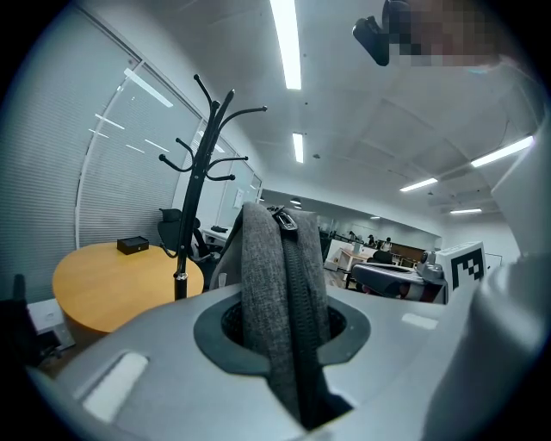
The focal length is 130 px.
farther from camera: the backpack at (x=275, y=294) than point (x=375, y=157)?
No
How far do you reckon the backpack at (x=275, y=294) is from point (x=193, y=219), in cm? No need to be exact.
They're about 43 centimetres apart.
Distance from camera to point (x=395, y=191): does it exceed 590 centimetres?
No
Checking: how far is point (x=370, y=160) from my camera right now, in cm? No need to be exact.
I'd estimate 322 centimetres.
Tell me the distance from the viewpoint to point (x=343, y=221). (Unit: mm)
Looks like 4530 millimetres.
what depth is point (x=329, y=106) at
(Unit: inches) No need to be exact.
The depth is 80 inches.
